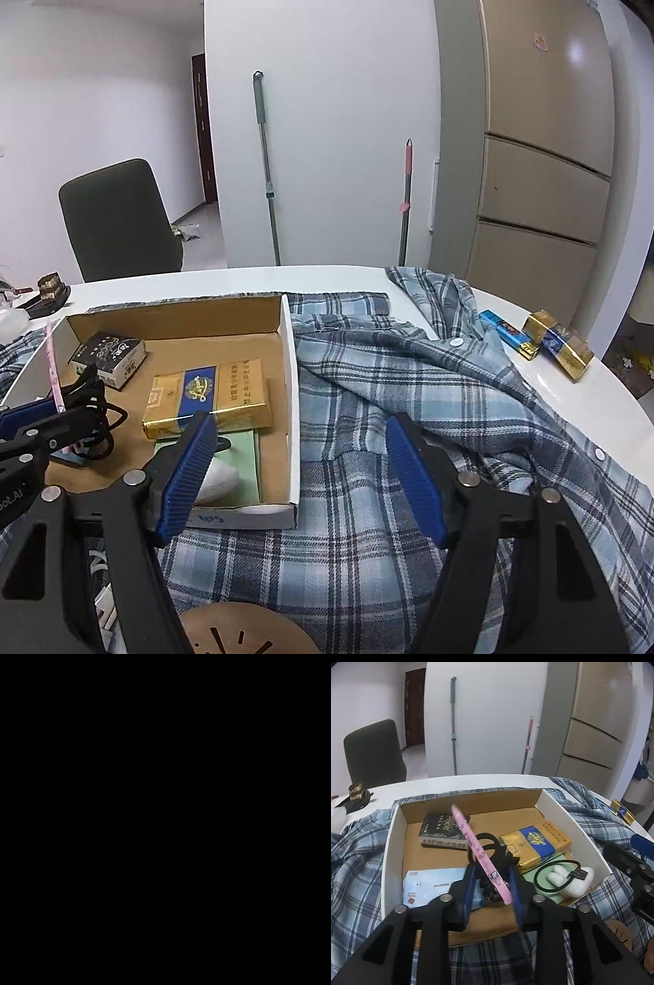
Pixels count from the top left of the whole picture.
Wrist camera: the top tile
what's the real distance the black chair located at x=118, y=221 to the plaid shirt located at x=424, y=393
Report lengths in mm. 1069 millimeters
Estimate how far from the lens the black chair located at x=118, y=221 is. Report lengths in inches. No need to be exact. 33 inches
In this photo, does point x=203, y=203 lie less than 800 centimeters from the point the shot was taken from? yes
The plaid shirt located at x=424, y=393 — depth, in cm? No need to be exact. 19 centimeters
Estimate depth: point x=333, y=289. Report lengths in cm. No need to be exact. 37 centimeters
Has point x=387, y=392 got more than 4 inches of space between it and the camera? yes
